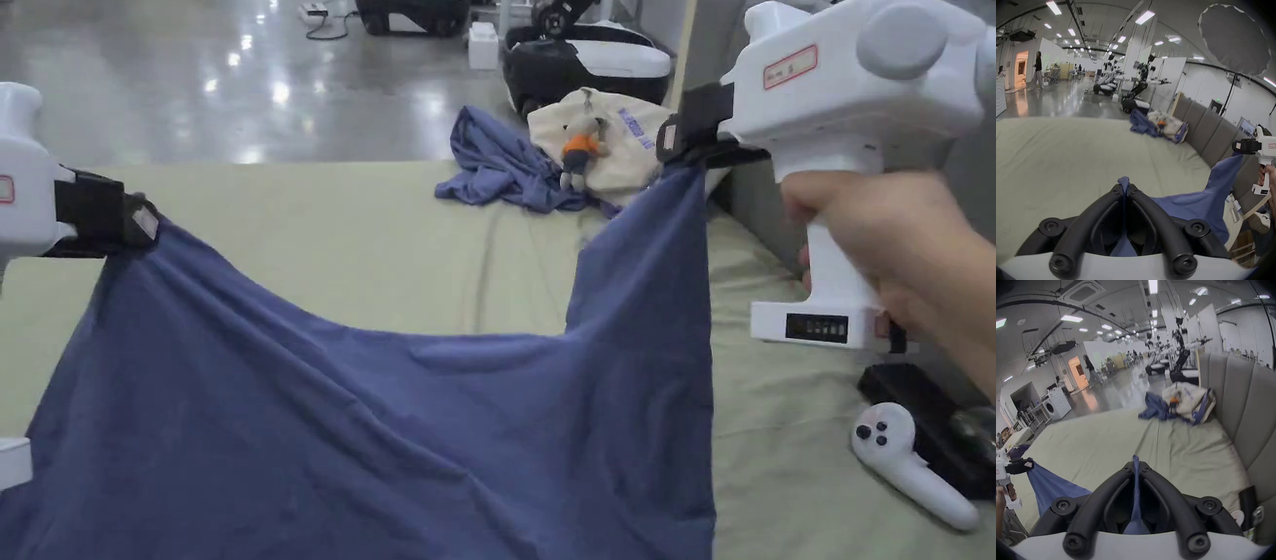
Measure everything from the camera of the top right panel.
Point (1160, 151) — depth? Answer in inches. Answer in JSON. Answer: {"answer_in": 24.8}
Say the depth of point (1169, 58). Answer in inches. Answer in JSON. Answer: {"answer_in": 91.9}
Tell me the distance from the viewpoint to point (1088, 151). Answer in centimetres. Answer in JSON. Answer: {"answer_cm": 45.8}
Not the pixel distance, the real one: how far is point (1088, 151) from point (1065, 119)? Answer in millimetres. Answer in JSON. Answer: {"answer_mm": 385}
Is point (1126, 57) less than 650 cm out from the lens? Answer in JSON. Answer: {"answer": true}
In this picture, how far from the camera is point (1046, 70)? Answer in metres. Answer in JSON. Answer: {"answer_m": 3.335}
